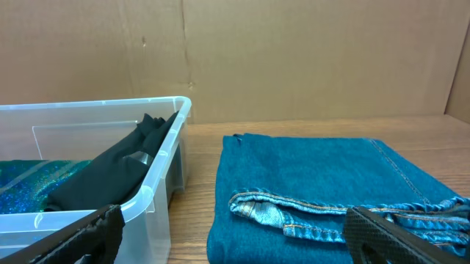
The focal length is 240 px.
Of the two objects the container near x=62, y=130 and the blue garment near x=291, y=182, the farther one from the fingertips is the container.
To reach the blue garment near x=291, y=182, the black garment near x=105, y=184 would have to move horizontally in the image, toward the right.
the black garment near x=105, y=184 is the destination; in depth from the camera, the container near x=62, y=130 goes closer
